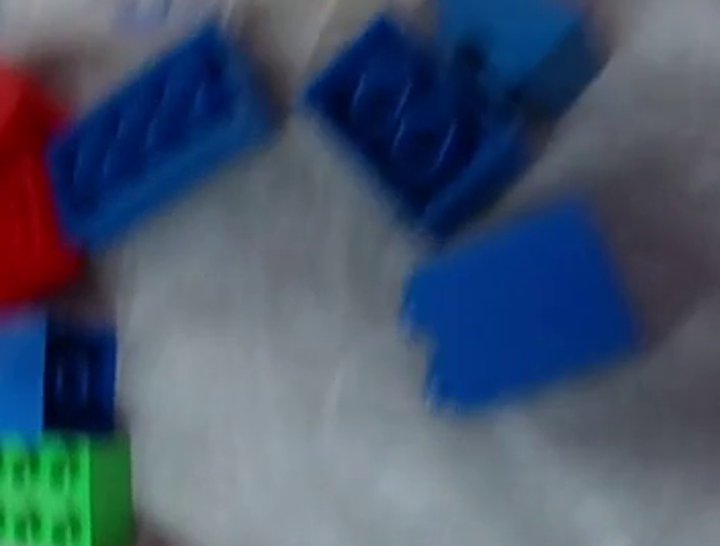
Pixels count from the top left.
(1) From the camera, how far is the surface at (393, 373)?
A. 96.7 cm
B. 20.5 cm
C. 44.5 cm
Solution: B. 20.5 cm
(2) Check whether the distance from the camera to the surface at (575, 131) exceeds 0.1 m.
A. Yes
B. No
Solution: A. Yes
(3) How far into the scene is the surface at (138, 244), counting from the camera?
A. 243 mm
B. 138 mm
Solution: A. 243 mm
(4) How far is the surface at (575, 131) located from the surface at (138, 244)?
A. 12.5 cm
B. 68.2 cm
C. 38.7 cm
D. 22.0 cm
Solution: A. 12.5 cm
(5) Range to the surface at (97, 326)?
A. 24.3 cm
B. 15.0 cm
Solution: A. 24.3 cm
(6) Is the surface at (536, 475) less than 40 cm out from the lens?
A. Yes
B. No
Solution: A. Yes
